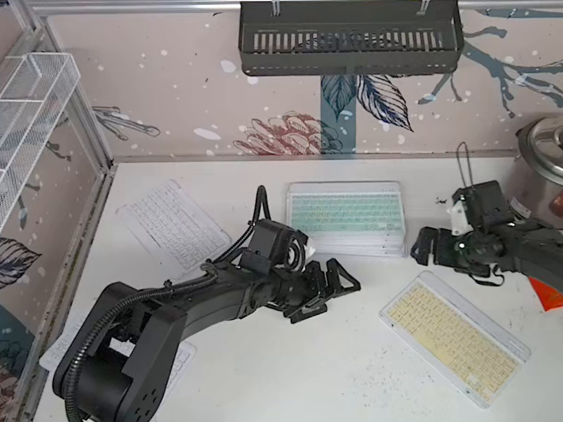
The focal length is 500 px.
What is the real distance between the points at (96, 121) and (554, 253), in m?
1.03
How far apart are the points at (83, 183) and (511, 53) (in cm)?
103.2
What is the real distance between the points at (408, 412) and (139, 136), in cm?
87.0
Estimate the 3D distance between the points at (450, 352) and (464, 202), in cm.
29.6
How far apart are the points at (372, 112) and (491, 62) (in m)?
0.28
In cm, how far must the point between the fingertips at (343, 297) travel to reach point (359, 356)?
11.3
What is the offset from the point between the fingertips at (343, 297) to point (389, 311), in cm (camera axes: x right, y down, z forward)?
9.1, 3.9, 6.2
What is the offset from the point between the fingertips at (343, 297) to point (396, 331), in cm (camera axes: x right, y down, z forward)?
10.1, 7.1, 3.8
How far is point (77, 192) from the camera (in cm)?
118.7
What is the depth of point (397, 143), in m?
1.25
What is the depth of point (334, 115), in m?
1.20
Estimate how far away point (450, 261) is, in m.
0.86
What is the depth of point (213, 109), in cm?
118.4
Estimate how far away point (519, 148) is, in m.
1.01
